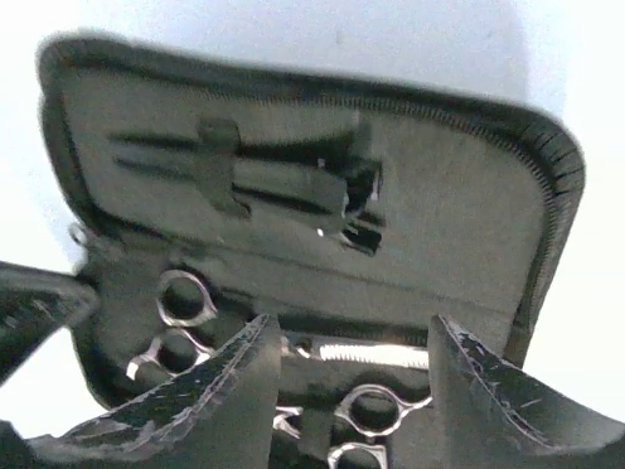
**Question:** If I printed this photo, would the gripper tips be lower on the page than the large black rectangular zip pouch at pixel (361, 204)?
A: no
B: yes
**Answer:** B

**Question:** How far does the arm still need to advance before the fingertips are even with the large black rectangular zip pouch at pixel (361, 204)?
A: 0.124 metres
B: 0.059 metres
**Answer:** B

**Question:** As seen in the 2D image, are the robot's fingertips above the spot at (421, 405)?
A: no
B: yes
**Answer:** B

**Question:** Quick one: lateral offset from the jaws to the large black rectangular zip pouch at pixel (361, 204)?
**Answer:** 0.002 metres to the right.

